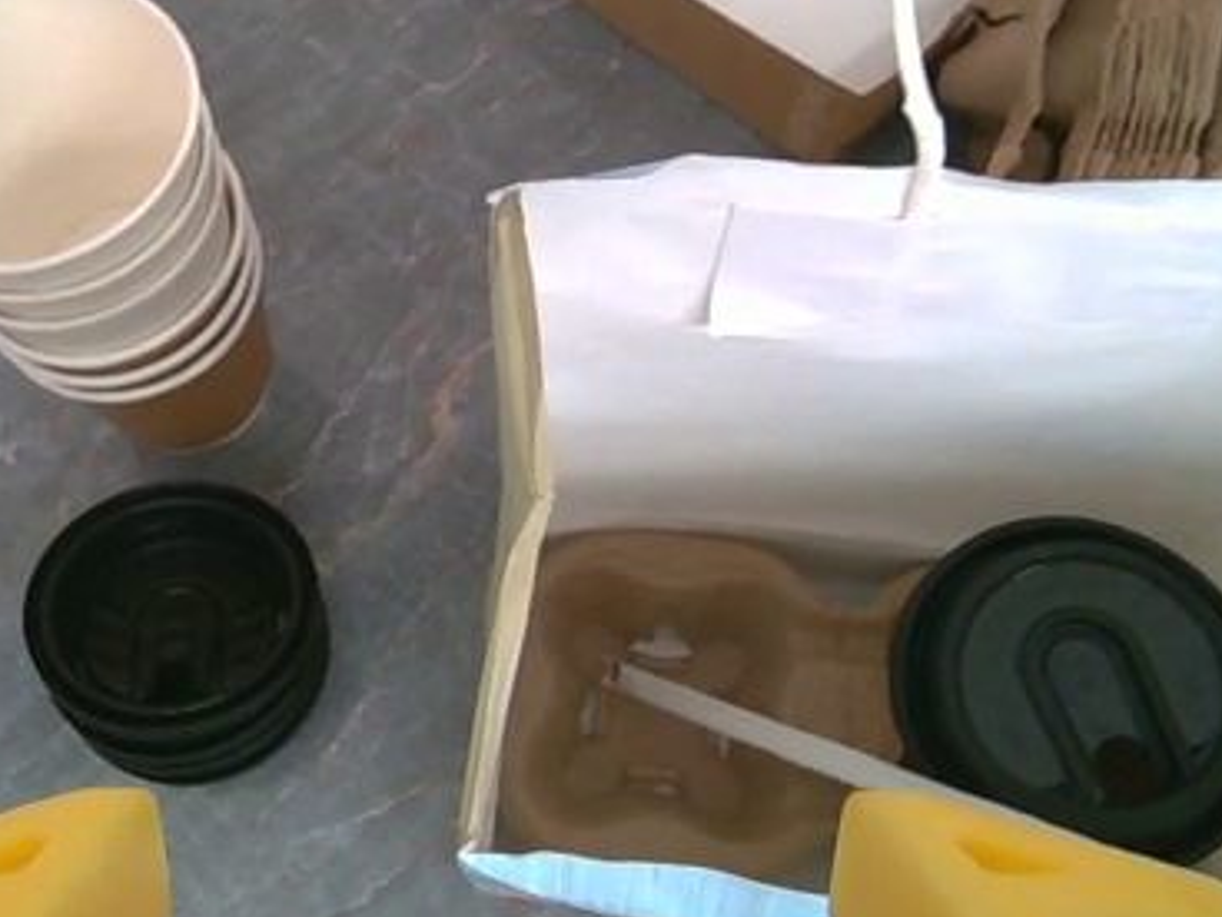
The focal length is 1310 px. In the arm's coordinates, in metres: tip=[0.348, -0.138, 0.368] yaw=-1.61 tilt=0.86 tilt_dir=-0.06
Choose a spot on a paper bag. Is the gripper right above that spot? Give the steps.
Paper bag: at (1027, 367)
Going straight down, the gripper lands at: (497, 888)
Error right in the image ~ 0.115 m
Error up in the image ~ 0.105 m
Image right, in the arm's axes = (cos(yaw), sin(yaw)) = (cos(-1.61), sin(-1.61)) = (-0.039, -0.999)
Image up, in the arm's axes = (-sin(yaw), cos(yaw)) = (0.999, -0.039)
Move = error right * image right + error up * image up = 0.115 * (-0.039, -0.999) + 0.105 * (0.999, -0.039) = (0.100, -0.119) m
Goal = tip + move = (0.348, -0.138) + (0.100, -0.119) = (0.448, -0.257) m
Distance to move = sqrt(0.100**2 + (-0.119)**2) = 0.155 m
Lined up (within 0.02 m)? 0.155 >= 0.02, so no
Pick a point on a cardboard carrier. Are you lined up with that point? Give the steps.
Cardboard carrier: at (679, 699)
Going straight down, the gripper lands at: (497, 888)
Error right in the image ~ 0.056 m
Error up in the image ~ 0.059 m
Image right, in the arm's axes = (cos(yaw), sin(yaw)) = (cos(-1.61), sin(-1.61)) = (-0.039, -0.999)
Image up, in the arm's axes = (-sin(yaw), cos(yaw)) = (0.999, -0.039)
Move = error right * image right + error up * image up = 0.056 * (-0.039, -0.999) + 0.059 * (0.999, -0.039) = (0.057, -0.058) m
Goal = tip + move = (0.348, -0.138) + (0.057, -0.058) = (0.405, -0.196) m
Distance to move = sqrt(0.057**2 + (-0.058)**2) = 0.081 m
Lined up (within 0.02 m)? 0.081 >= 0.02, so no
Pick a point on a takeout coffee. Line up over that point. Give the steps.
Takeout coffee: at (1084, 686)
Going straight down, the gripper lands at: (497, 888)
Error right in the image ~ 0.143 m
Error up in the image ~ 0.048 m
Image right, in the arm's axes = (cos(yaw), sin(yaw)) = (cos(-1.61), sin(-1.61)) = (-0.039, -0.999)
Image up, in the arm's axes = (-sin(yaw), cos(yaw)) = (0.999, -0.039)
Move = error right * image right + error up * image up = 0.143 * (-0.039, -0.999) + 0.048 * (0.999, -0.039) = (0.042, -0.145) m
Goal = tip + move = (0.348, -0.138) + (0.042, -0.145) = (0.390, -0.283) m
Distance to move = sqrt(0.042**2 + (-0.145)**2) = 0.151 m
Lined up already (within 0.02 m)? 0.151 >= 0.02, so no
